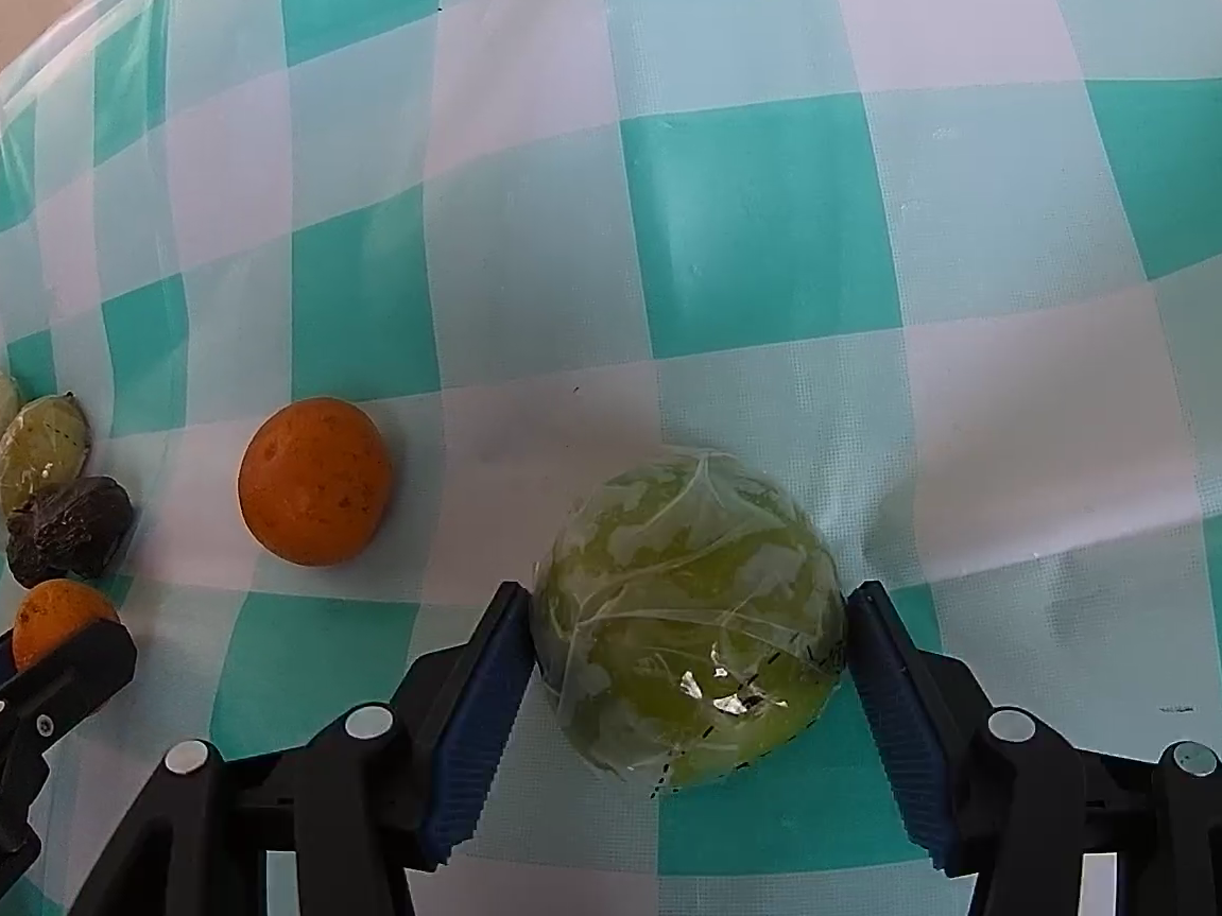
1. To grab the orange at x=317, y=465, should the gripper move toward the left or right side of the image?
left
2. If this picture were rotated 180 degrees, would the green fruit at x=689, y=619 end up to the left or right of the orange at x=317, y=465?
left
